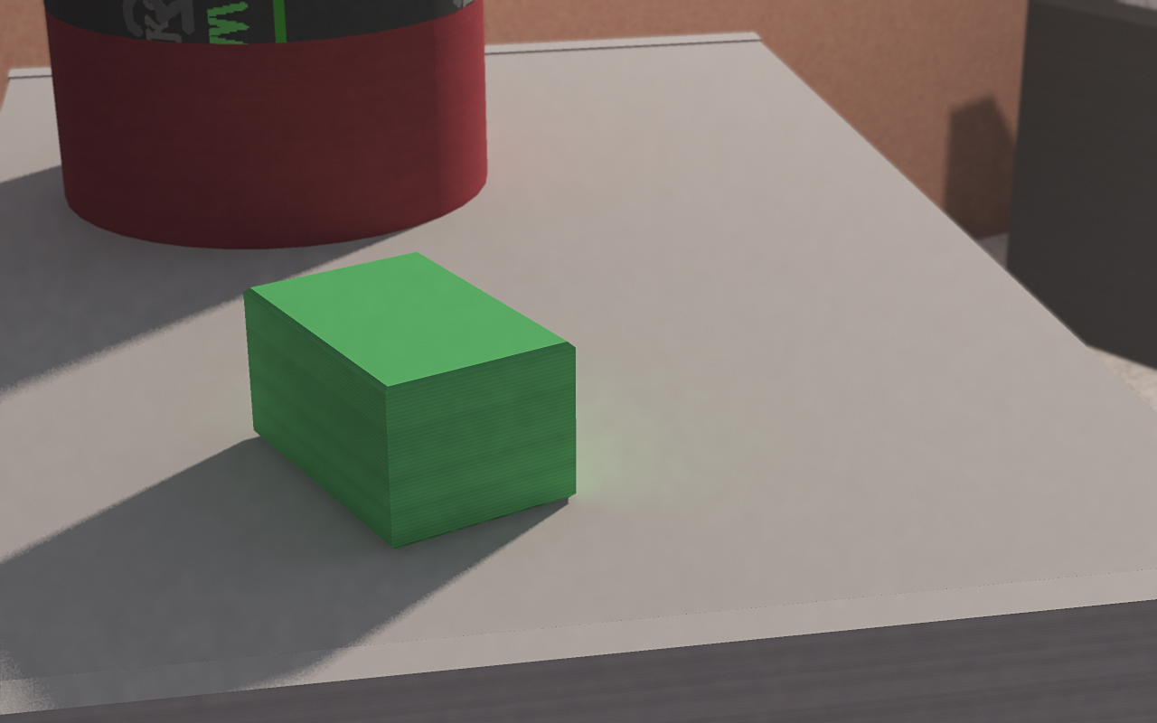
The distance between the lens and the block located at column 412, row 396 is 27 cm.
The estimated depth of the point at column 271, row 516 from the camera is 29 cm.
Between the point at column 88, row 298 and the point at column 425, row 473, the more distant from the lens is the point at column 88, row 298.
